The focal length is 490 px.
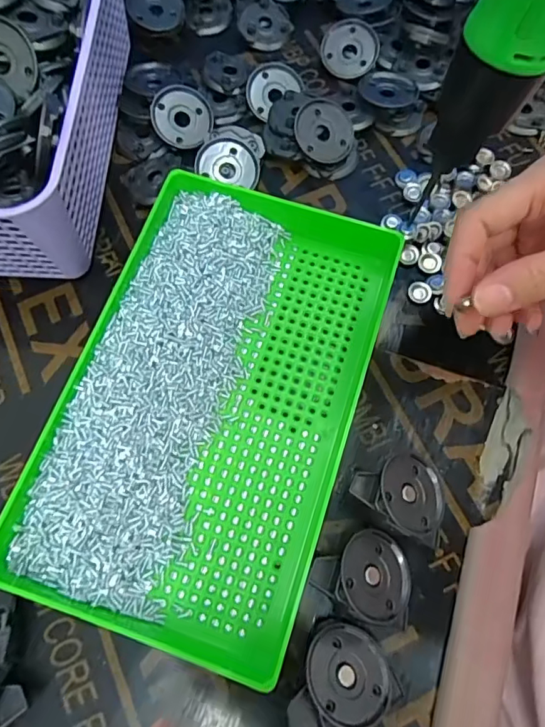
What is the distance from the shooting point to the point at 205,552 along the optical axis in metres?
0.257

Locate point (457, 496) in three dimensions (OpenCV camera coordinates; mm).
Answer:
(105, 75, 278)

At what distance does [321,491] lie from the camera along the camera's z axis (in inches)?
10.54

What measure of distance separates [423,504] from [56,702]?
21.3 centimetres

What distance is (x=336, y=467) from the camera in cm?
27.3

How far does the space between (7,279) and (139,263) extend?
0.315ft

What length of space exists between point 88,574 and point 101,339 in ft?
0.394

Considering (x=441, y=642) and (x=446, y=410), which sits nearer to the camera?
(x=441, y=642)

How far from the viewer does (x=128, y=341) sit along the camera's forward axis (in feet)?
0.873

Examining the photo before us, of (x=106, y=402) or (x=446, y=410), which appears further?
(x=446, y=410)

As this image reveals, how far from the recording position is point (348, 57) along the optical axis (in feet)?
1.236

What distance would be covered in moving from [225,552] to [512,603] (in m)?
0.179

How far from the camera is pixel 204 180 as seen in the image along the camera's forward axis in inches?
11.76

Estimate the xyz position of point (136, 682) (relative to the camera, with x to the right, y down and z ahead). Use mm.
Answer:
(-69, 163, 251)

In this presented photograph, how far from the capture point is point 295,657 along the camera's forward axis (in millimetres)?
253

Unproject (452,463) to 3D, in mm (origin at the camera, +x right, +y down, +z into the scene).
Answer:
(104, 58, 284)

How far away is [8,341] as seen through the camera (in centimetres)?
30.6

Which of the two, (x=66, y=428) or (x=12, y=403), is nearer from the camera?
(x=66, y=428)

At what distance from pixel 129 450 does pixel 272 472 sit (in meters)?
0.077

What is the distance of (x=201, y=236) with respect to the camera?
28.7 cm

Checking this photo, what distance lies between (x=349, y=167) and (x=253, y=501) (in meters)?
0.238
